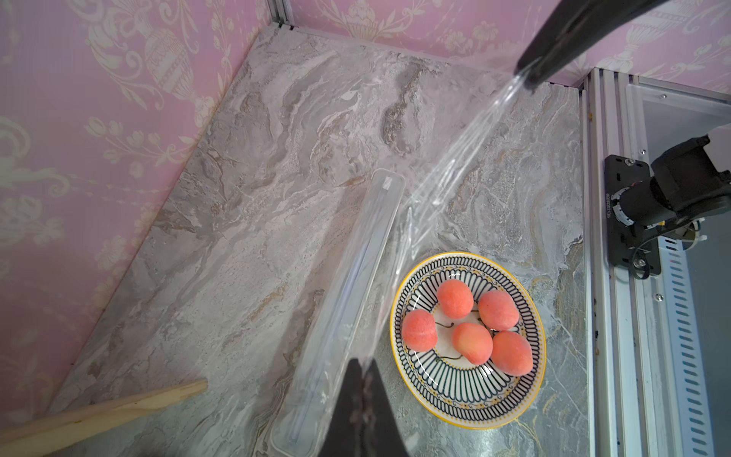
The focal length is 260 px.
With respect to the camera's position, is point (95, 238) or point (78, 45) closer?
point (78, 45)

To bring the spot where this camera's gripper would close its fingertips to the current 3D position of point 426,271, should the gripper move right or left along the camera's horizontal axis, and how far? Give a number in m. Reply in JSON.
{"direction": "right", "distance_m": 0.095}

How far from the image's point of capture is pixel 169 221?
0.433 metres

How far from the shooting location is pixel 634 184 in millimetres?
410

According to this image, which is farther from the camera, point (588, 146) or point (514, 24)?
point (514, 24)

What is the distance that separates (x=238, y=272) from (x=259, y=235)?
0.202 ft

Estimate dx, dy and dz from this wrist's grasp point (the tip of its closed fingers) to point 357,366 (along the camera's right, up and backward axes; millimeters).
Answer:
(-2, 5, 7)

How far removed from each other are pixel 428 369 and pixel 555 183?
0.379 meters

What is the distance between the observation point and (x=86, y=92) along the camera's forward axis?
1.028ft

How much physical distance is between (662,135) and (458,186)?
0.423 meters

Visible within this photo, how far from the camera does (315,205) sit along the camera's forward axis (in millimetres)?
445

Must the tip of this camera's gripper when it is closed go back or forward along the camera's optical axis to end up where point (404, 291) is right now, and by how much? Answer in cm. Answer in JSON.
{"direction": "forward", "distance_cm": 27.4}

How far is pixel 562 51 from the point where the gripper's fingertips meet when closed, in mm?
118

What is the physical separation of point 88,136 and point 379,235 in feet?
1.294

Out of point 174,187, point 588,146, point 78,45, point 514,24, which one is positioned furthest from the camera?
point 514,24

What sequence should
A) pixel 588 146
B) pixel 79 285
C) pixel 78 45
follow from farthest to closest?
pixel 588 146, pixel 79 285, pixel 78 45

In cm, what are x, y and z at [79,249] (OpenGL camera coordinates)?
(-38.5, -3.2, -34.7)

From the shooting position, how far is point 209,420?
0.341 m

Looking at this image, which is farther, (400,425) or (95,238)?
(95,238)

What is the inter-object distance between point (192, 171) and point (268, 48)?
1.018 ft

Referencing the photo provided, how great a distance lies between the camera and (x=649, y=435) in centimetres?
33.7

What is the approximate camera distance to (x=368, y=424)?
0.065 m

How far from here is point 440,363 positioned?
0.356m

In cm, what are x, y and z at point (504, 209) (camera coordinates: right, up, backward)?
(24.5, 2.4, -44.3)

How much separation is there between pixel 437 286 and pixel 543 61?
1.129ft

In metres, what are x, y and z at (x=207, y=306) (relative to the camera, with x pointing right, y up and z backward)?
(-0.236, -0.117, -0.389)

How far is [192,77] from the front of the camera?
453 millimetres
